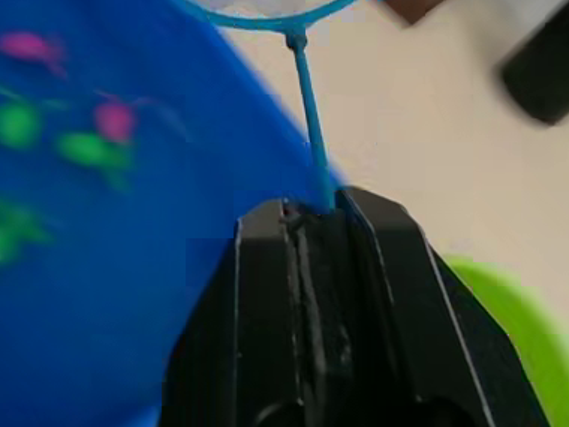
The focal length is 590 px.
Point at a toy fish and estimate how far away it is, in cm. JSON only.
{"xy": [87, 150], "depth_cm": 28.5}
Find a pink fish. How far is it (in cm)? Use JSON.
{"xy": [20, 45], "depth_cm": 30.5}
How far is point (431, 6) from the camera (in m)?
0.523
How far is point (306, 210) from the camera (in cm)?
8.8
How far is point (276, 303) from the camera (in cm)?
6.4
